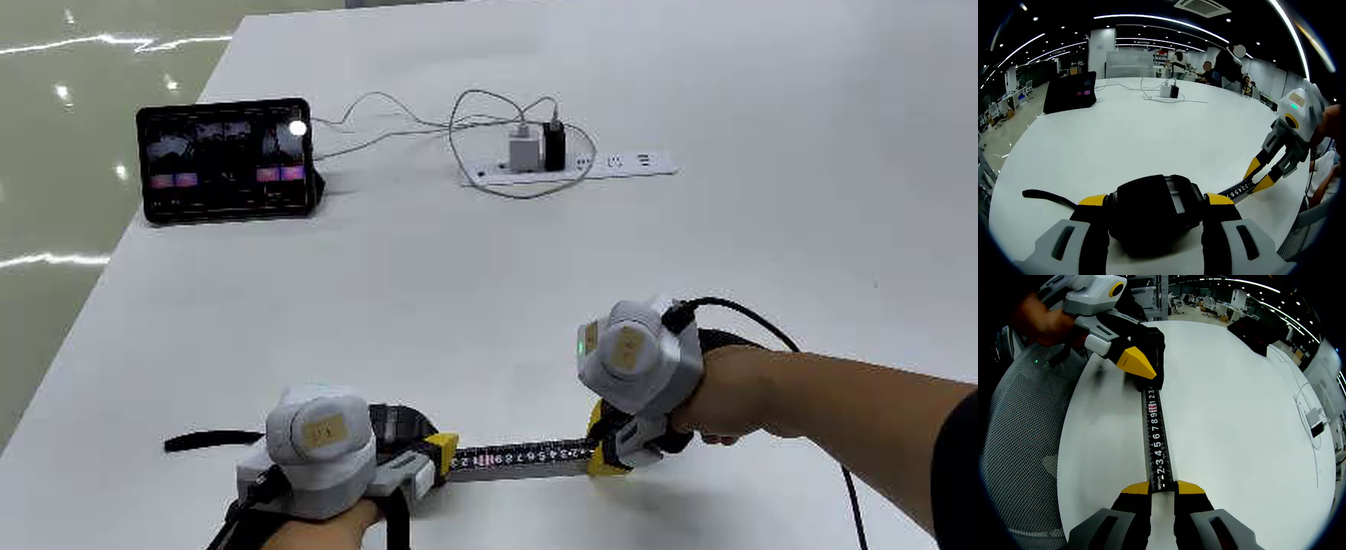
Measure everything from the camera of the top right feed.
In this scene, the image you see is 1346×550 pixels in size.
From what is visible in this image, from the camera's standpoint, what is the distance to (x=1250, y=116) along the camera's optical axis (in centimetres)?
53.1

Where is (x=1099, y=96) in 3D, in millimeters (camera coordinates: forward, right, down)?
(476, -268, -193)

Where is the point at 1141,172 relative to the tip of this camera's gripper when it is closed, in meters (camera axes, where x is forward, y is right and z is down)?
(0.074, -0.032, -0.005)

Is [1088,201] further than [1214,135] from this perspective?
No

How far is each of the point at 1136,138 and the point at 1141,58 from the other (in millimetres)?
1034

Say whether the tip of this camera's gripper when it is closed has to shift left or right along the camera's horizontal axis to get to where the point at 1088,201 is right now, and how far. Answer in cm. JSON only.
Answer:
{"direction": "left", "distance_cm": 6.2}

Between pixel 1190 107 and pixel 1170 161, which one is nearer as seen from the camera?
pixel 1170 161

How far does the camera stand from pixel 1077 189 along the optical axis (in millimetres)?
142

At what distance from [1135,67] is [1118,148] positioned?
1032 millimetres

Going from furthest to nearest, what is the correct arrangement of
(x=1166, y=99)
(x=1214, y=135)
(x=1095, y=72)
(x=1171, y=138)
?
(x=1166, y=99), (x=1095, y=72), (x=1214, y=135), (x=1171, y=138)

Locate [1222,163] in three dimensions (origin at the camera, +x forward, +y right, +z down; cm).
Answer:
(22.3, 13.1, 5.1)

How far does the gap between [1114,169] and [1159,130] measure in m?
0.148

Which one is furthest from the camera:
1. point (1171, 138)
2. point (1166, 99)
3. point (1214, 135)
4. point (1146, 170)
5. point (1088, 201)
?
point (1166, 99)

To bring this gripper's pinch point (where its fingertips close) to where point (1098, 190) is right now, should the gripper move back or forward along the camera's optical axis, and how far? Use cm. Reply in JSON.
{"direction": "forward", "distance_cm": 3.5}

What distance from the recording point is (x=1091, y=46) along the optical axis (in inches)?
109.81

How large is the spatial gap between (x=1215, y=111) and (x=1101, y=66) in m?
4.473

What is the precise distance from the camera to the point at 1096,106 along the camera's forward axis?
380mm

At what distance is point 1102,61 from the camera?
131.23 inches

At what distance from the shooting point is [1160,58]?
5.086 m

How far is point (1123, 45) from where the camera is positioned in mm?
4664

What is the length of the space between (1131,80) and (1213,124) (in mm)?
702

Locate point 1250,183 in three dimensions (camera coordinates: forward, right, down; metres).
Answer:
(0.165, 0.167, 0.081)

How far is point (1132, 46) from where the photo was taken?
4878 millimetres

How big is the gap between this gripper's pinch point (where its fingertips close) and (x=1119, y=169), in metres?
0.100

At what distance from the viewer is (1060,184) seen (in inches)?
5.48

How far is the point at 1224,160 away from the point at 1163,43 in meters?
6.930

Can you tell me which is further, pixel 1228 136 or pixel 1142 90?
pixel 1142 90
